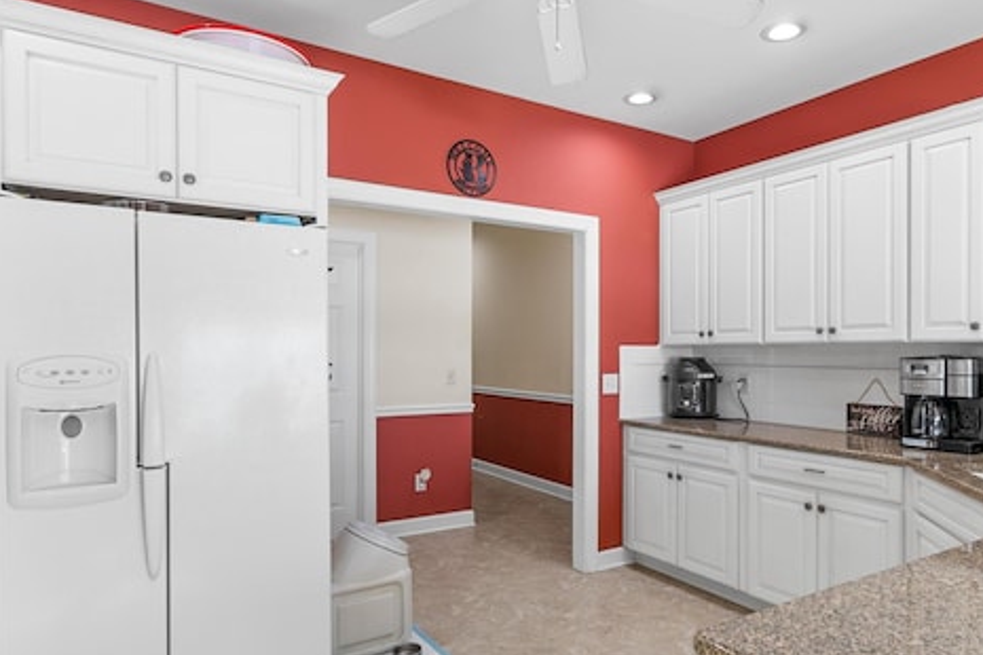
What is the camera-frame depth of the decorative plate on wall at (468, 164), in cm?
347.5
